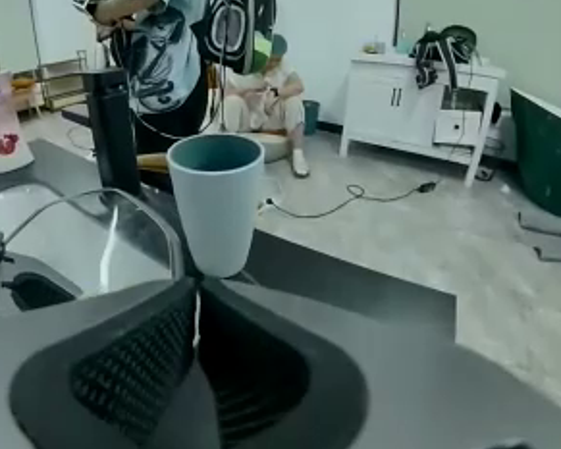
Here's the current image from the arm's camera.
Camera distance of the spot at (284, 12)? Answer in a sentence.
The z-distance from the camera to the spot at (284, 12) is 2.28 metres.
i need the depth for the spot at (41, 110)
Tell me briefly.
The depth of the spot at (41, 110) is 3.03 metres.
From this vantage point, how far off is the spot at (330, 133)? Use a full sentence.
The distance from the camera to the spot at (330, 133) comes out to 2.69 metres.
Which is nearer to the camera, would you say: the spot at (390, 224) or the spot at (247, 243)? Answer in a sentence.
Out of the spot at (390, 224) and the spot at (247, 243), closest to the camera is the spot at (247, 243).
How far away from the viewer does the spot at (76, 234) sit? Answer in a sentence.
The camera is separated from the spot at (76, 234) by 0.31 metres.
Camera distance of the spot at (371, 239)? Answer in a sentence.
The photo places the spot at (371, 239) at a depth of 1.59 metres.
